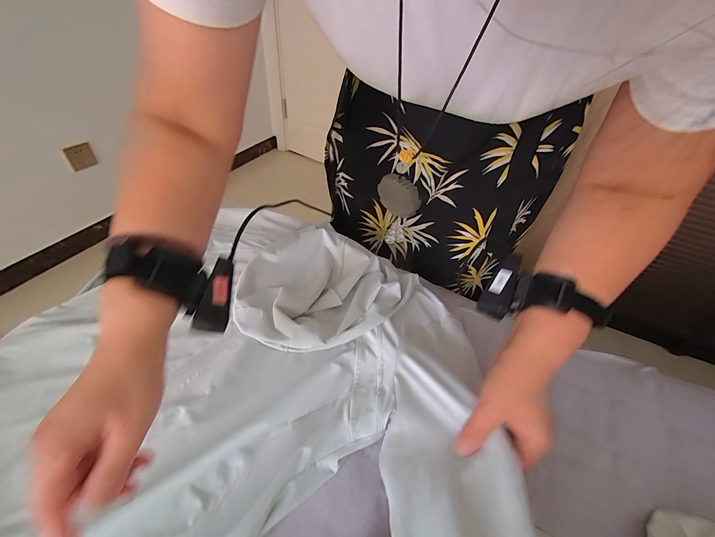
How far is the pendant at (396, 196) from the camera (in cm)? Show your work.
Opposite edges: (380, 180), (416, 211)
Real size ~ 3.7 cm
Size in pixels = sqrt((416 - 380)**2 + (211 - 180)**2) = 48 px
Focal length ~ 310 px
Distance = focal length * real size / size in pixels = 310 * 3.7 / 48 = 23.9 cm
